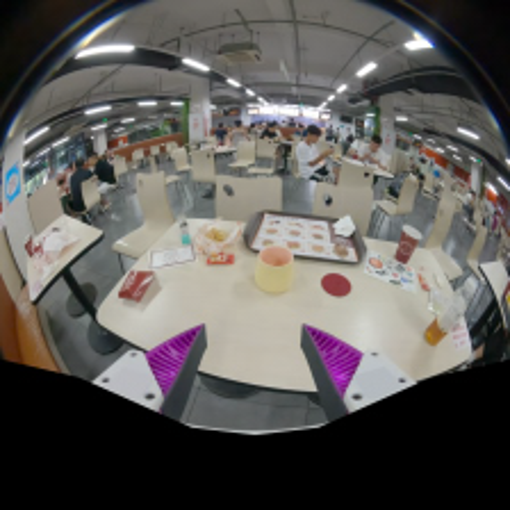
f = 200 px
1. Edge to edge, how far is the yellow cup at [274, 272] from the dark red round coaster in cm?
9 cm.
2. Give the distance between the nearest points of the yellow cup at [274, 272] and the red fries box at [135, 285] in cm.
29 cm.
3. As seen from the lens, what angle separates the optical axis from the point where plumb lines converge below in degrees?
52 deg.
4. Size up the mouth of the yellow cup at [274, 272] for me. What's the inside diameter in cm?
8 cm.
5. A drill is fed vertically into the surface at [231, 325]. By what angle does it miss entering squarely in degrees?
0 deg.
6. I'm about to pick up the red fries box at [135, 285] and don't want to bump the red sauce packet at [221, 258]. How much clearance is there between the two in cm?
17 cm.
